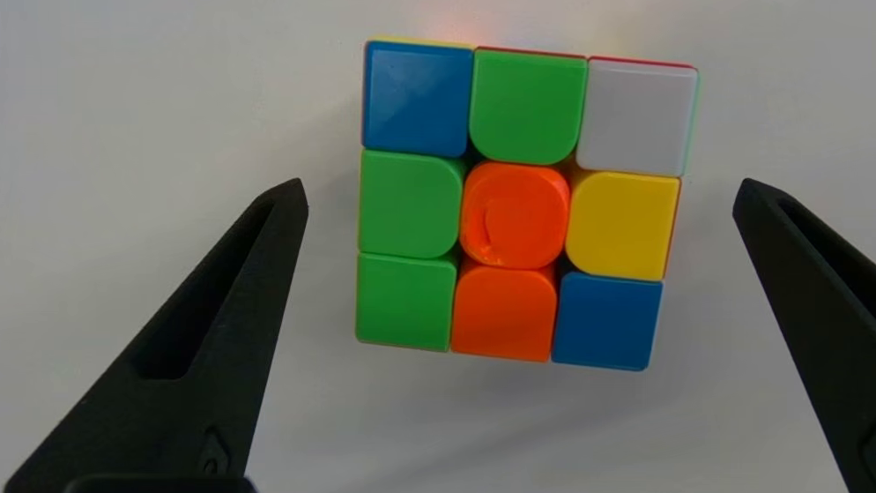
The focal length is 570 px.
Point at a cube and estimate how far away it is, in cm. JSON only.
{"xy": [639, 107], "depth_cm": 9.4}
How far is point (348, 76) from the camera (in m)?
0.15
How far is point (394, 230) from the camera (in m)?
0.10
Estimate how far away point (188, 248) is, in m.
0.17
